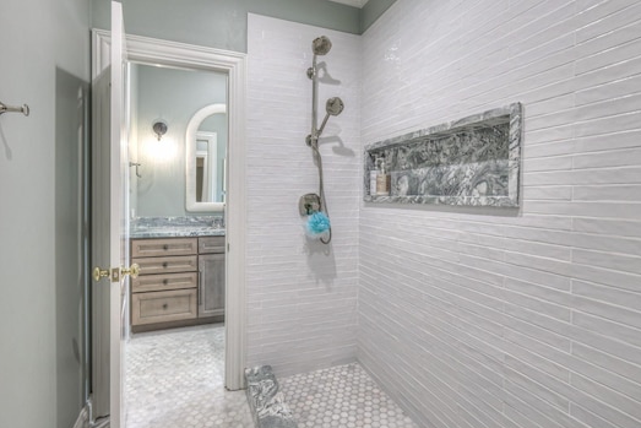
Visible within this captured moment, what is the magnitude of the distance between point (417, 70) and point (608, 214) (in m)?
1.14

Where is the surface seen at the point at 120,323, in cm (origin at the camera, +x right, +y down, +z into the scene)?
(-82, 45, 140)

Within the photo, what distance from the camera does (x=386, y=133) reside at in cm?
198

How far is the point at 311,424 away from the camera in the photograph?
176 centimetres

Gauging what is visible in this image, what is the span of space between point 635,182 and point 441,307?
0.93 metres

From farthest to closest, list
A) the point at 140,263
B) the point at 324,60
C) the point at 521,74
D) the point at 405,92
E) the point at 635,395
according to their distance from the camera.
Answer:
the point at 140,263
the point at 324,60
the point at 405,92
the point at 521,74
the point at 635,395

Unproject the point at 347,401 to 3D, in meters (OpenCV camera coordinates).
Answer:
(0.16, 1.10, 1.96)

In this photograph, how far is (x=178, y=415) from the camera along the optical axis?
1872mm

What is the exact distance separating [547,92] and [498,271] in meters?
0.66

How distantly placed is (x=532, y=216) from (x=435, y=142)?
0.66m

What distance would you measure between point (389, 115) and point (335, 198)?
653 mm

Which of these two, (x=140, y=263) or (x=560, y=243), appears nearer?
(x=560, y=243)

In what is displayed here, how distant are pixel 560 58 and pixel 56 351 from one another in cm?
215

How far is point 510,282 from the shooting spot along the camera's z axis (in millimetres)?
1197

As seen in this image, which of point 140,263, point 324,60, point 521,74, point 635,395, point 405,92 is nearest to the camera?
point 635,395

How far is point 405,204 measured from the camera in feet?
5.96

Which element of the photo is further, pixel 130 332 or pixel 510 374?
pixel 130 332

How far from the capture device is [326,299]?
2284 millimetres

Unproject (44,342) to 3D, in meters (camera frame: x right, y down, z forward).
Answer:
(-1.02, 0.47, 1.27)

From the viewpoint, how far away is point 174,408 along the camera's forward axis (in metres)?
1.92

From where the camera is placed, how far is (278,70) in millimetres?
2078

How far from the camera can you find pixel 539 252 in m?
1.08

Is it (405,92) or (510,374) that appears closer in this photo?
(510,374)
